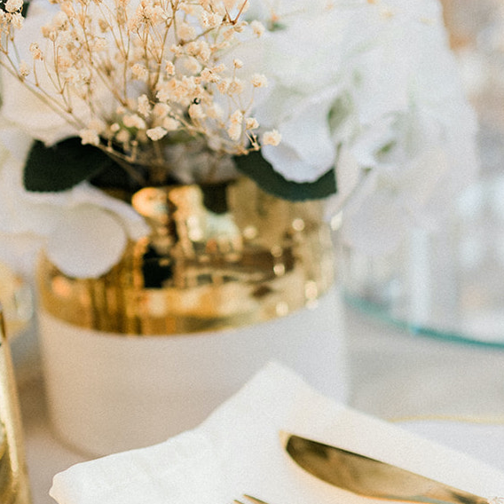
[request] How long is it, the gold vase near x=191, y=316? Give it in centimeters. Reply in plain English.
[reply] Probably 14.0 cm.
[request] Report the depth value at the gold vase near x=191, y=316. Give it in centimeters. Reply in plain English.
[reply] Depth: 67.6 cm.
